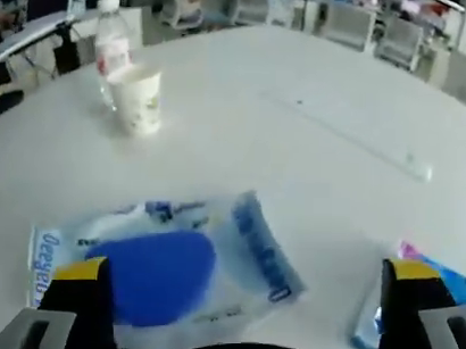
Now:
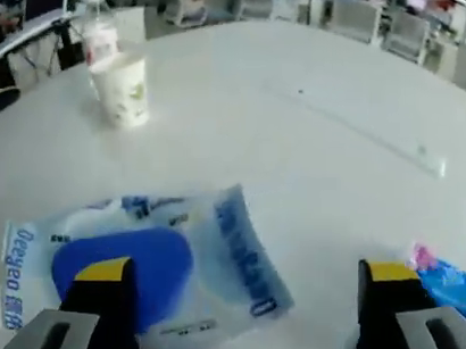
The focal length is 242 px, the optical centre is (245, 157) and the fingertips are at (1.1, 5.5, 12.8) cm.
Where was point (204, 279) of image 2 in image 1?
[227, 272]
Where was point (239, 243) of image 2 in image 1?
[256, 242]
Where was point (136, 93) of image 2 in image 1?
[152, 104]
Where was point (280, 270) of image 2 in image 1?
[293, 262]
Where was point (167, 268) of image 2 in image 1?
[192, 265]
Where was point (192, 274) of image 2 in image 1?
[216, 269]
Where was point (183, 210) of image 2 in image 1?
[204, 214]
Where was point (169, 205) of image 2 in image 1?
[192, 209]
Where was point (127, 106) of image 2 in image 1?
[143, 115]
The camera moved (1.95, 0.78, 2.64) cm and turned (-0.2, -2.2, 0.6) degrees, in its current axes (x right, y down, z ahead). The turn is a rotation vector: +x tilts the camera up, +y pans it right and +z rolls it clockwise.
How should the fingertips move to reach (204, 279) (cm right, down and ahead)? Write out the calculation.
Same point in image 1: (227, 272)
Lens distortion: large, but it has little effect on this depth
With the camera's turn undone = (227, 272) rotated by (0.2, 2.2, -0.6) degrees = (238, 271)
Parallax in x = 238 - 204 = 34 px
Pixels from centre = 238 - 245 = -7 px
Depth = (focal length * move right - pixels from centre * move ahead) / parallax = (242 * 1.95 - (-7) * 2.64) / 34 = (471.9 - (-18.48)) / 34 = 490.38 / 34 = 14.4 cm
Right of the camera ~ -2.7 cm
Down from the camera ~ 8.1 cm
From the fingertips = (right, down, depth) - fingertips = (-2.7, 8.1, 14.4) - (1.1, 5.5, 12.8) = (-3.8, 2.6, 1.6) cm
Between the fingers? no
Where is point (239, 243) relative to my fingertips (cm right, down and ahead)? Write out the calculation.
Same point in image 1: (256, 242)
Lens distortion: small
With the camera's turn undone = (256, 242) rotated by (0.2, 2.2, -0.6) degrees = (266, 241)
Parallax in x = 266 - 239 = 27 px
Pixels from centre = 266 - 245 = 21 px
Depth = (focal length * move right - pixels from centre * move ahead) / parallax = (242 * 1.95 - 21 * 2.64) / 27 = (471.9 - 55.44) / 27 = 416.46 / 27 = 15.4 cm
Right of the camera ~ -0.4 cm
Down from the camera ~ 5.8 cm
From the fingertips = (right, down, depth) - fingertips = (-0.4, 5.8, 15.4) - (1.1, 5.5, 12.8) = (-1.5, 0.3, 2.6) cm
Between the fingers? no
